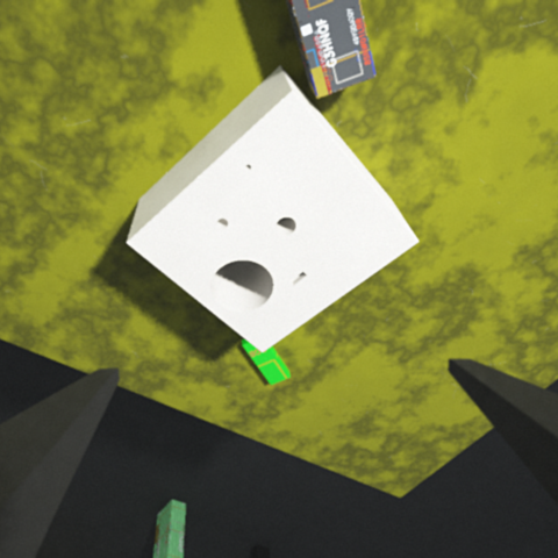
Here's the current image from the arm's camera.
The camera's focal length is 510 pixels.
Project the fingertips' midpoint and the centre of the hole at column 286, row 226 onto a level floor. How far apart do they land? ~7 centimeters
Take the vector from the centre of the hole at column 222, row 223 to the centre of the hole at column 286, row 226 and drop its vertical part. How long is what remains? ~5 centimeters
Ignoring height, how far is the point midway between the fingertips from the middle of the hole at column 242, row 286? ~12 centimeters
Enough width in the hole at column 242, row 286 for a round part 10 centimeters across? nope
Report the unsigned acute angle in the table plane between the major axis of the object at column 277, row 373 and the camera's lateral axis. ~64°
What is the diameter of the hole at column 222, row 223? ~1 centimeter
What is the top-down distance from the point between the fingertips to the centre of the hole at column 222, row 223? ~7 centimeters
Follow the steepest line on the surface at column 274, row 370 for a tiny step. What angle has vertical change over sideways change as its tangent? ~1°
